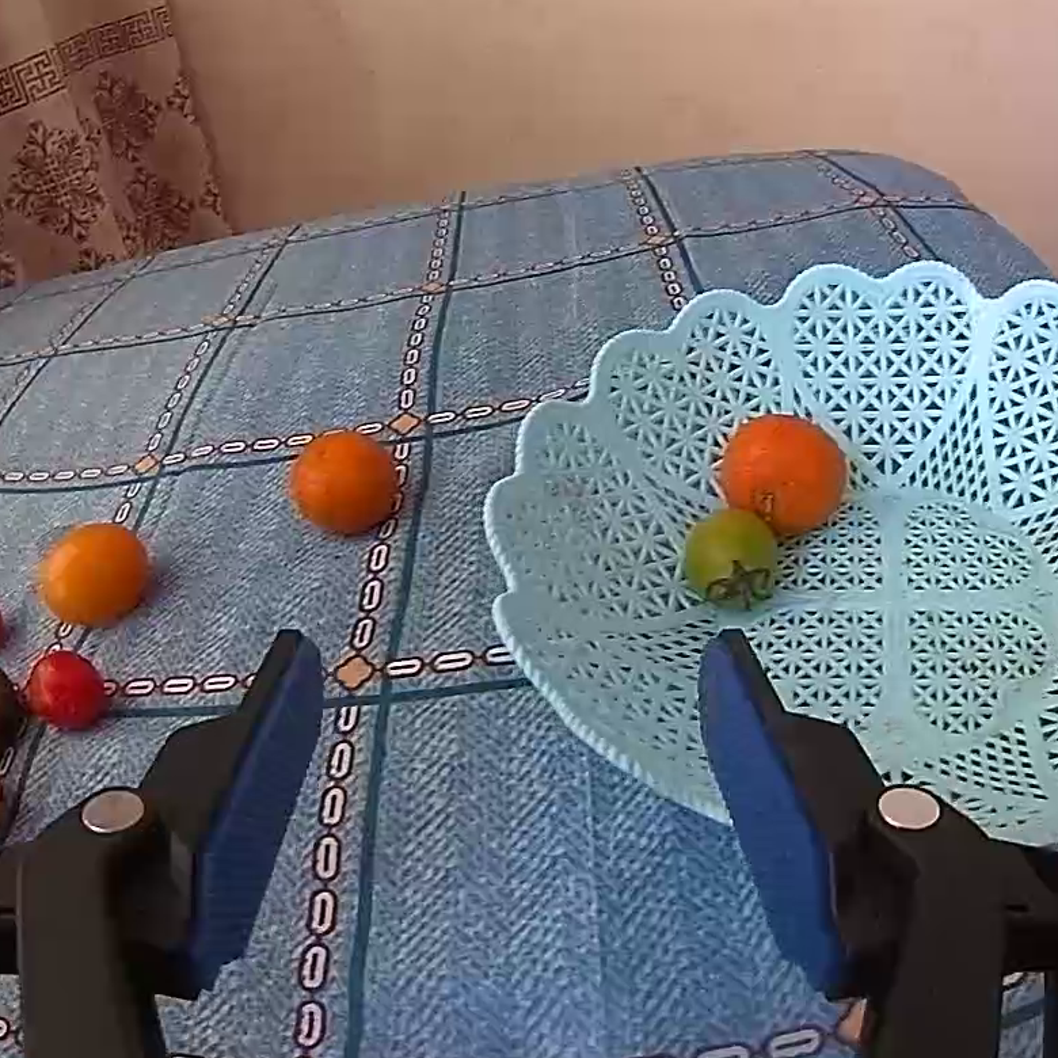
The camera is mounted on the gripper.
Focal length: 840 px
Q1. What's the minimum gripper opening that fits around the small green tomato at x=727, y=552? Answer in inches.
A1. 1.0 inches

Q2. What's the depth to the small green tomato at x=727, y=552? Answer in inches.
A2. 8.8 inches

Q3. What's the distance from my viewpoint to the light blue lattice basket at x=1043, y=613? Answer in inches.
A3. 7.9 inches

